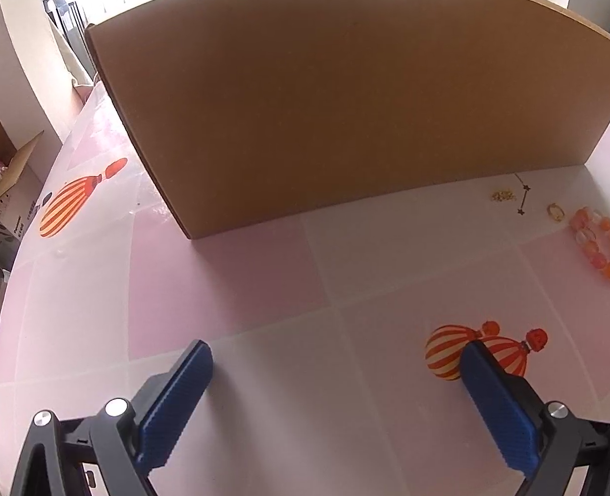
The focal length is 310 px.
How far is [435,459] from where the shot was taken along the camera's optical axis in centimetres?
7.8

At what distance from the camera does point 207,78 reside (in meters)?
0.077

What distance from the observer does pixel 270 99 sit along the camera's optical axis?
89 millimetres

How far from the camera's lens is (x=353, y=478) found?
0.078 meters

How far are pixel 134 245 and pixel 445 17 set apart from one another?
0.167 m

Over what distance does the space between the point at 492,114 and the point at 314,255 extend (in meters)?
0.103

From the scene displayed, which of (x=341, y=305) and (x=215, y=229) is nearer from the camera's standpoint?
(x=341, y=305)

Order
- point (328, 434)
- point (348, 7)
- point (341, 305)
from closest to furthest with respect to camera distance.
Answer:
1. point (348, 7)
2. point (328, 434)
3. point (341, 305)

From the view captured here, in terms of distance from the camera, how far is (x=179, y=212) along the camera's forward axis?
12.1cm

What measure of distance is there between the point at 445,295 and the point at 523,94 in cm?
9.9

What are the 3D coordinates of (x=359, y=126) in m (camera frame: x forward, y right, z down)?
(0.105, 0.019, -0.045)

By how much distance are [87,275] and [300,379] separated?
127 mm

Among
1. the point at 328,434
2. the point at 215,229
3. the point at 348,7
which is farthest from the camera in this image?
the point at 215,229

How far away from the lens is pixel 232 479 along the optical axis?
0.081 meters

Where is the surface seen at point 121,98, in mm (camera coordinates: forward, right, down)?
(73, -57, -46)

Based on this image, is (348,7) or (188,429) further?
(188,429)

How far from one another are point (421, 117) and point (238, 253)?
0.096 meters

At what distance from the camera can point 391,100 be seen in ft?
0.318

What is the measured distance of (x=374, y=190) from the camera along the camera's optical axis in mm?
139

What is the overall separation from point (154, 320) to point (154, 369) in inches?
0.85

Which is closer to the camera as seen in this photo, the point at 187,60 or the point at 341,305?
the point at 187,60

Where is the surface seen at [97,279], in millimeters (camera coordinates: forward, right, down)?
(133, -110, 15)

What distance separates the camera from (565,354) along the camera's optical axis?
89 mm
